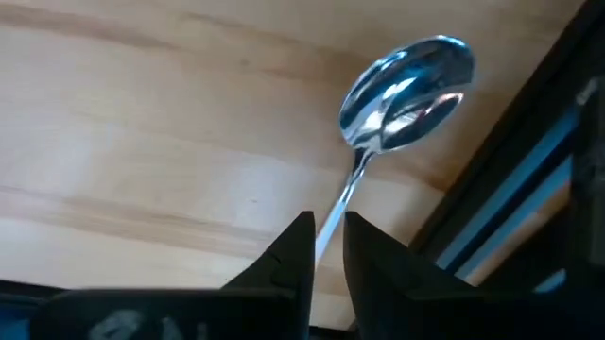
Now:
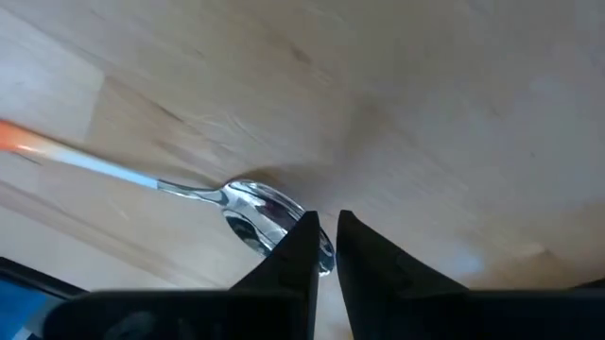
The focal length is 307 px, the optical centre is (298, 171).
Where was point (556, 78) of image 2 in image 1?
out of view
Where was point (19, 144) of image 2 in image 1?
out of view
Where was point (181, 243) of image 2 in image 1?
[102, 182]
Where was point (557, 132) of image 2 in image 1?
out of view
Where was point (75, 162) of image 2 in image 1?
out of view
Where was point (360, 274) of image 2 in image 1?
on the gripper
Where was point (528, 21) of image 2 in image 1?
out of view
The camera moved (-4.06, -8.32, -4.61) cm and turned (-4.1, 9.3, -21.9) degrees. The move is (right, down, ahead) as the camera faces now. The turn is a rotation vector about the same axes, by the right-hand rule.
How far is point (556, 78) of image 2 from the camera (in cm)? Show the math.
Match in image 1: out of view, so can't triangulate
Depth ~ 8.4 cm
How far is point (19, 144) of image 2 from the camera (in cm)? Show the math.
Match in image 1: out of view, so can't triangulate
Depth ~ 13.1 cm
